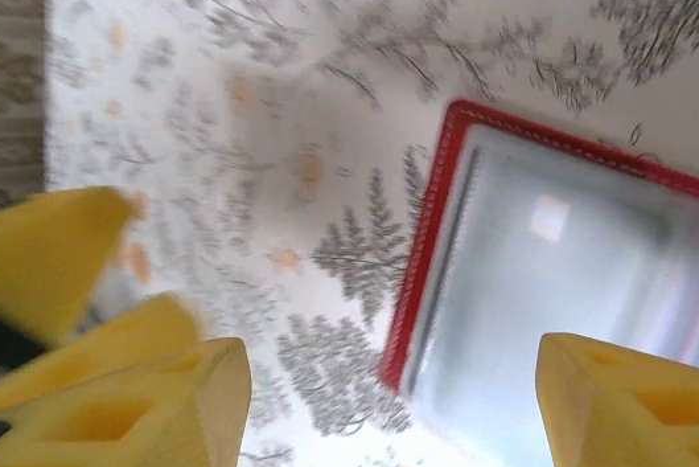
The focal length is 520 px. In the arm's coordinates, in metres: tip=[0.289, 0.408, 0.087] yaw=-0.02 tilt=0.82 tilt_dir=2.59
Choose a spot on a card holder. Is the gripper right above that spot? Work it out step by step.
Card holder: at (583, 242)
Going straight down, the gripper lands at: (557, 278)
Error right in the picture ≈ 0.008 m
Error up in the picture ≈ 0.011 m
Picture right, in the arm's axes = (cos(yaw), sin(yaw)) = (cos(-0.02), sin(-0.02)) = (1.000, -0.020)
Picture up, in the arm's axes = (-sin(yaw), cos(yaw)) = (0.020, 1.000)
Move = error right · picture right + error up · picture up = 0.008 · (1.000, -0.020) + 0.011 · (0.020, 1.000) = (0.008, 0.011) m
New position = tip + move = (0.289, 0.408) + (0.008, 0.011) = (0.297, 0.419) m
Length of the move = √(0.008² + 0.011²) = 0.014 m
Lined up (within 0.02 m)? 0.014 < 0.02, so yes
